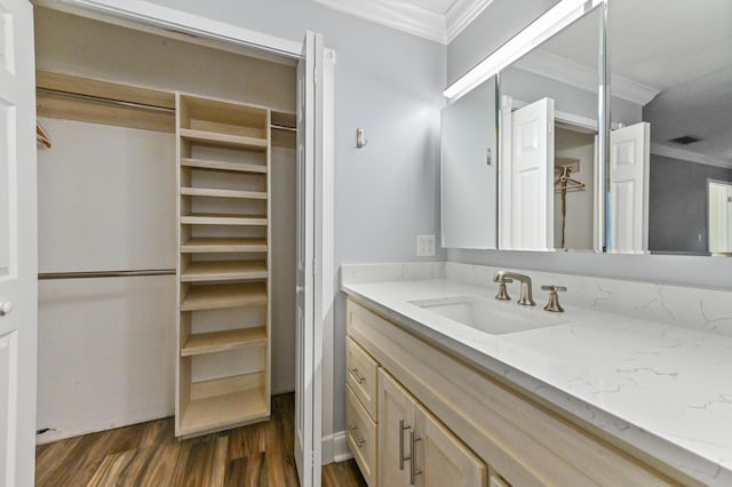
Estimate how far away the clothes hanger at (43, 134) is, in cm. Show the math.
Edges: (36, 125), (51, 147)
Real size: about 13.8 cm
Size in the image = sqrt((51 - 36)^2 + (147 - 125)^2) = 27 px
Focal length: about 290 px
Distance = focal length * real size / size in the image = 290 * 13.8 / 27 = 148.2 cm
